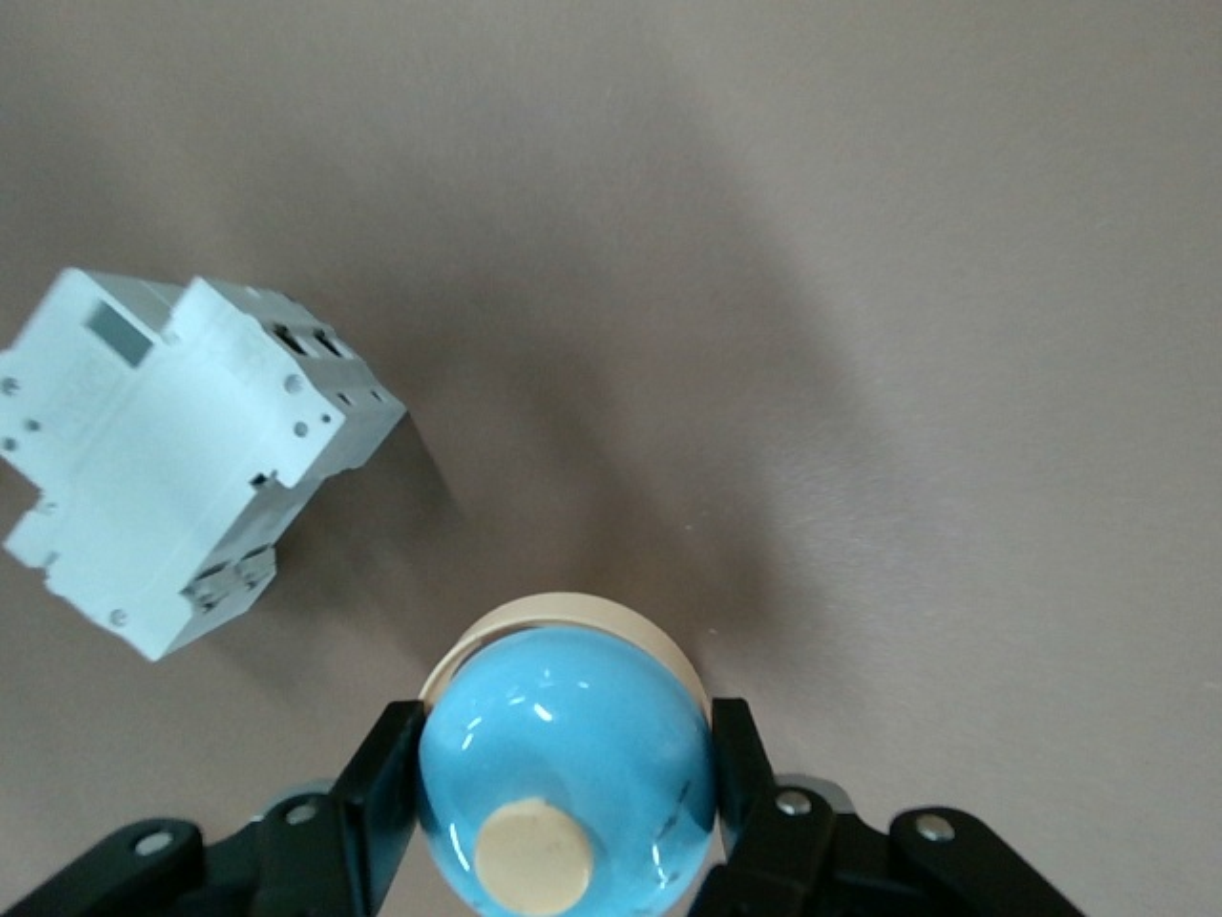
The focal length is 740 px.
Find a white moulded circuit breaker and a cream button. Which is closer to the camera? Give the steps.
White moulded circuit breaker: at (184, 459), depth ≈ 15.5 cm
Cream button: at (535, 856), depth ≈ 11.7 cm
Compare the depths: 11.7 < 15.5
Closer to the camera: cream button
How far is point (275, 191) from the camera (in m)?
0.182
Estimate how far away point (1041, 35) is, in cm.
16.3
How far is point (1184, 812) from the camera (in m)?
0.181
